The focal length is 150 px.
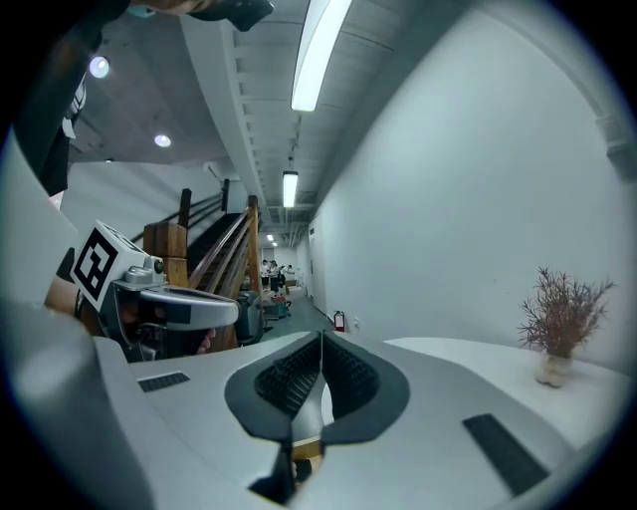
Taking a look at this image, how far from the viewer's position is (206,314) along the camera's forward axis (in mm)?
118

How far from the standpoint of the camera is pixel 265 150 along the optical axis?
171.0cm

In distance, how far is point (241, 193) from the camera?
4283mm

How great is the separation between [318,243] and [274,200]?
153.8cm

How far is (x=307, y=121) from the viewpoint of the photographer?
4.281 ft

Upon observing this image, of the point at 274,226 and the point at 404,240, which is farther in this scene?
the point at 274,226

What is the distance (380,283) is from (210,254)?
1.33 m

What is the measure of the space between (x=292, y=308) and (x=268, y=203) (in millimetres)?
2664

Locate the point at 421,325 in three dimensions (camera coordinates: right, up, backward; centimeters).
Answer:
(55.1, -37.7, -73.0)

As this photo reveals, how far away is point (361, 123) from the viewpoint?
44.30 inches

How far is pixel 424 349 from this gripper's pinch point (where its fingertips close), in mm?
565

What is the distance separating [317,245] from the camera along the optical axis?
3.26m

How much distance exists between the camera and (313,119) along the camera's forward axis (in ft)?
4.20

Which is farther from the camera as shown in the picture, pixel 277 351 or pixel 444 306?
pixel 444 306

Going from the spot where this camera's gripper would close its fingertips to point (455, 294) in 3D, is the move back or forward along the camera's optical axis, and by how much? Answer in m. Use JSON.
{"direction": "forward", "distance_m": 0.434}

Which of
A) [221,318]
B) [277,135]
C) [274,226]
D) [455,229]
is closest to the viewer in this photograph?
[221,318]

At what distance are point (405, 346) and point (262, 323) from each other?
242.3cm

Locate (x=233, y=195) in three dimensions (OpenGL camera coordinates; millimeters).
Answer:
(-2920, 2022, -4213)

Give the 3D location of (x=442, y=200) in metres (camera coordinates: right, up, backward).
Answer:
(0.553, 0.272, -0.576)

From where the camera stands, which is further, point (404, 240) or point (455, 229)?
point (404, 240)

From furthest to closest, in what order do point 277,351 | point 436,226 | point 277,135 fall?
1. point 277,135
2. point 436,226
3. point 277,351

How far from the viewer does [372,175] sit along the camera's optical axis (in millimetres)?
1116

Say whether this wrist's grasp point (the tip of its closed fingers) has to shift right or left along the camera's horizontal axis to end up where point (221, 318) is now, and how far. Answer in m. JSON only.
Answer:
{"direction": "left", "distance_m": 0.098}

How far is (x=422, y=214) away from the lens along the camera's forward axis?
705 mm

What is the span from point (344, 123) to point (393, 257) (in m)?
1.60

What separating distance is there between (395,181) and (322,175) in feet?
6.55

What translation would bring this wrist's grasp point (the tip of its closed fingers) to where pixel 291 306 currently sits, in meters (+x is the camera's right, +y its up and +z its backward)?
(-0.882, -1.223, -3.783)
